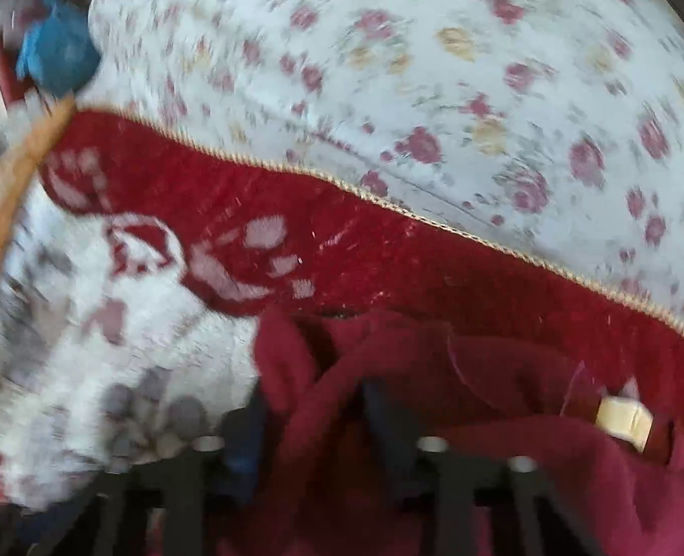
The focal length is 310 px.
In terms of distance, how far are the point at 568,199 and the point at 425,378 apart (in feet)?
0.489

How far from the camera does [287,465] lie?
0.270 ft

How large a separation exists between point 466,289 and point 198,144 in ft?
0.951

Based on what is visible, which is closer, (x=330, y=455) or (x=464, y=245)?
(x=330, y=455)

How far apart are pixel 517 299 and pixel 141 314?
0.253 meters

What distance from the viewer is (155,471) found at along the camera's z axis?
57 millimetres

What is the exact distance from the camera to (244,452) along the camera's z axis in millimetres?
69

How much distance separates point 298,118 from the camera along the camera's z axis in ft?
0.730

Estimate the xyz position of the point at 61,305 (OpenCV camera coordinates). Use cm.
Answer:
(-27.9, 2.0, 21.2)

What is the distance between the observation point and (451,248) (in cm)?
20.0

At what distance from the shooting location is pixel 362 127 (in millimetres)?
204

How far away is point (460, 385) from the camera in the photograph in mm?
118

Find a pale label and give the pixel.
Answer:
[624,418]

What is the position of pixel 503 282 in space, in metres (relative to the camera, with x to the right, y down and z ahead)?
(0.104, 0.001, 0.181)

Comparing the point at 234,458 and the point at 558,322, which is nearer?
the point at 234,458

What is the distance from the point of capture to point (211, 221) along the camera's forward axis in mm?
238

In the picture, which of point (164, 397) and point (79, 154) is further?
point (79, 154)

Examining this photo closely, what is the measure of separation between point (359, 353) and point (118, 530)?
0.101 m
